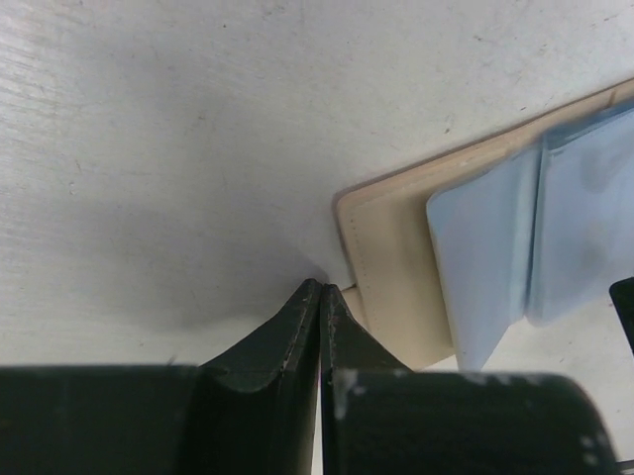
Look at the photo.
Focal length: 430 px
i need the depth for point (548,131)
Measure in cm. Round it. 14
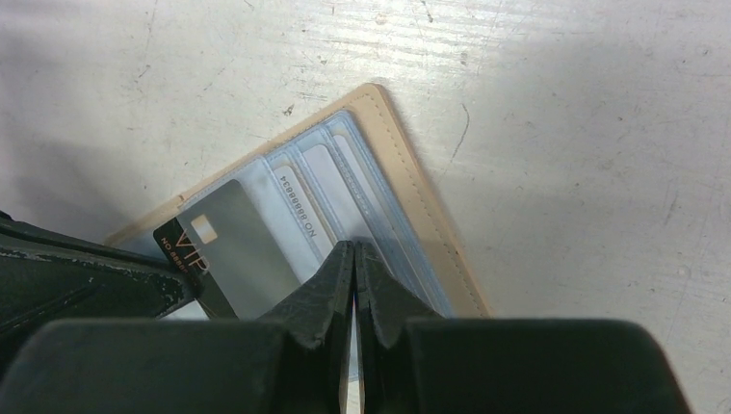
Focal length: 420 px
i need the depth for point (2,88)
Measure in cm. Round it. 20
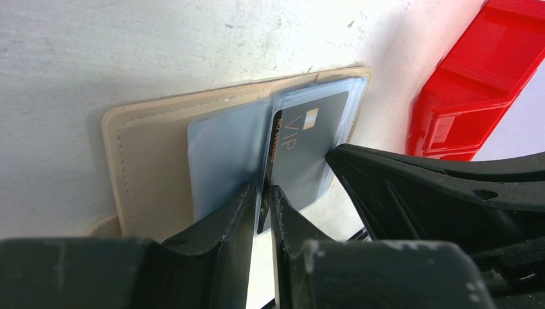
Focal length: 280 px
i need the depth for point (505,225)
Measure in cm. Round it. 13
